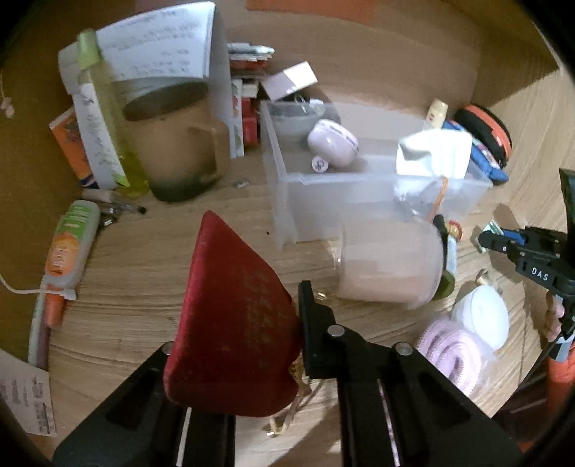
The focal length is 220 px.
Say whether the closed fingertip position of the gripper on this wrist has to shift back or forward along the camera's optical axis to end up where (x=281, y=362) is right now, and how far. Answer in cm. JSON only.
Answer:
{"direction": "back", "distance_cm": 5.4}

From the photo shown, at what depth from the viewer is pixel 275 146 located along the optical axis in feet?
0.51

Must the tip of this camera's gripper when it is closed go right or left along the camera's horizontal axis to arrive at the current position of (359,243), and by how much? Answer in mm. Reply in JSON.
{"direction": "right", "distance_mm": 44}

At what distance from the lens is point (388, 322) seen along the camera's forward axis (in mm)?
152

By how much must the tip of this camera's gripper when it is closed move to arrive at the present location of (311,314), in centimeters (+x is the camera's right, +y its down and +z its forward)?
(1.1, 0.1, -3.8)

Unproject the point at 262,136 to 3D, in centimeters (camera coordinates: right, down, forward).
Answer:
(-3.0, -11.5, 24.4)

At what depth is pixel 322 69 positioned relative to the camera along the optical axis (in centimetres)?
29.1

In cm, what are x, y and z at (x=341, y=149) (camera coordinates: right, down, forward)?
(5.9, -9.1, 22.5)

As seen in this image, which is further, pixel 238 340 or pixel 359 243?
pixel 359 243

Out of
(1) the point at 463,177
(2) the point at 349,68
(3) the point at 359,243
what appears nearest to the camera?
(3) the point at 359,243

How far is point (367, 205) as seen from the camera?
0.557ft

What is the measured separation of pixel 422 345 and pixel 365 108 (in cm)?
27.4

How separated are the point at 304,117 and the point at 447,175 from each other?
185 millimetres

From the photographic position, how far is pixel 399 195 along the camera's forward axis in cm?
16.5

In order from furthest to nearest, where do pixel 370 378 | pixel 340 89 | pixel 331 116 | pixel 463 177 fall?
pixel 340 89 > pixel 331 116 > pixel 463 177 > pixel 370 378

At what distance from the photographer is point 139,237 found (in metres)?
0.19

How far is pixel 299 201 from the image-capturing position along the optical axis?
149 mm

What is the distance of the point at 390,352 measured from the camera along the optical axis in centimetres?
7.1

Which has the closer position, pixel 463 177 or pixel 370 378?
pixel 370 378

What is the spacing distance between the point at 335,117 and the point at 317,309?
0.816 feet

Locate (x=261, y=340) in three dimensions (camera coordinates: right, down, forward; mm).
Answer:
(-9, 38, 72)

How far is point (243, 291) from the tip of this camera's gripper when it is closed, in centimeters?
5.9

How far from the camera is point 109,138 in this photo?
15.5cm

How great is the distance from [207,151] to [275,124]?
10.8 centimetres

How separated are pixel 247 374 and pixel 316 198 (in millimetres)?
118

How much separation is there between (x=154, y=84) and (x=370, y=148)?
304 millimetres

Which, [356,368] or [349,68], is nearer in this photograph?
[356,368]
